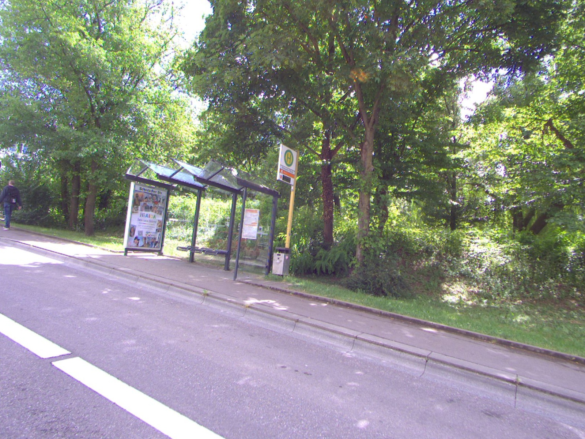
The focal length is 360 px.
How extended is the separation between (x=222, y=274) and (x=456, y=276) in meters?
7.38

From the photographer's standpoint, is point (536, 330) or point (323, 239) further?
point (323, 239)

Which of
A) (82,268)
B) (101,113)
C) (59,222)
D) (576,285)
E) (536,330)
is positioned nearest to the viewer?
(536,330)

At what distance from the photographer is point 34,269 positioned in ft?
25.6

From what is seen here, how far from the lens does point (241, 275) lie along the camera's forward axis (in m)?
10.3

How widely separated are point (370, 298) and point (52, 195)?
1876 cm

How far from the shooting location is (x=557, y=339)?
6170mm

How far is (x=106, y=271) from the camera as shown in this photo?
839 cm

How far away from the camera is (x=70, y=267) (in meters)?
8.73

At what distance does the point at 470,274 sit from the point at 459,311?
10.5 feet

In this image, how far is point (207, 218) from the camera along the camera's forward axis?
752 inches

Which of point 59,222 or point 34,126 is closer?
point 34,126

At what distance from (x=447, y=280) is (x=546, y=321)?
3.17m

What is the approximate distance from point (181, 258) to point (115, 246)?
3164mm

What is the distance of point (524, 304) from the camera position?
31.1ft

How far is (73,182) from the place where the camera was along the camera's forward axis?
19.7 metres

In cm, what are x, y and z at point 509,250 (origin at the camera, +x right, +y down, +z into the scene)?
(760, 106, 1238)

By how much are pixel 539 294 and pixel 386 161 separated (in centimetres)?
604

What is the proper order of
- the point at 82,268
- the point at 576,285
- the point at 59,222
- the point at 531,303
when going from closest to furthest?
the point at 82,268 → the point at 531,303 → the point at 576,285 → the point at 59,222

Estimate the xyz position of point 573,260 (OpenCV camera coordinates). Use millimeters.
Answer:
(9113, 1289, 11398)

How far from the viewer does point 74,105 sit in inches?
567

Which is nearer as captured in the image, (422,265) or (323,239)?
(422,265)

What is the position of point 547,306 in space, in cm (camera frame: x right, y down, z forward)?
(670, 221, 923)
